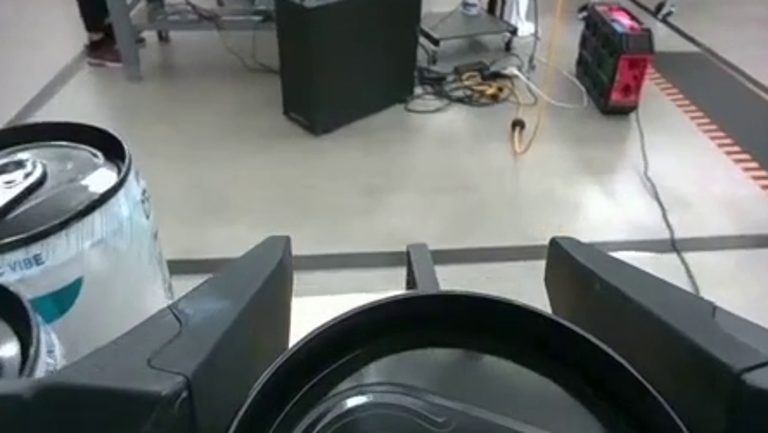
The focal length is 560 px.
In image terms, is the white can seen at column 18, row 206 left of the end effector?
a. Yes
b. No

a. Yes

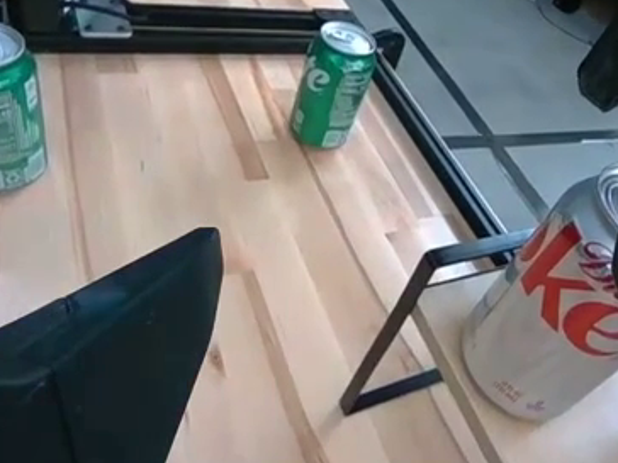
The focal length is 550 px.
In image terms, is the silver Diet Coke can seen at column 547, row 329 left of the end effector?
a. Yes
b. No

b. No

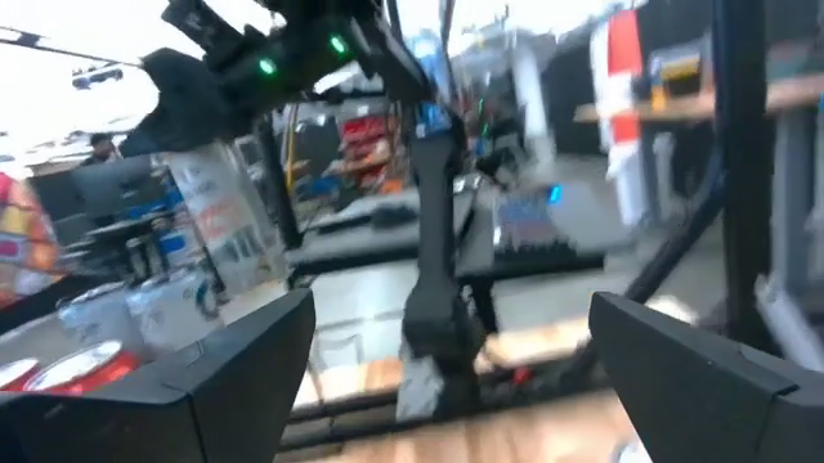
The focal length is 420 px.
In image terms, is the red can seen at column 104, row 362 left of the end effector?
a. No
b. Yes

b. Yes

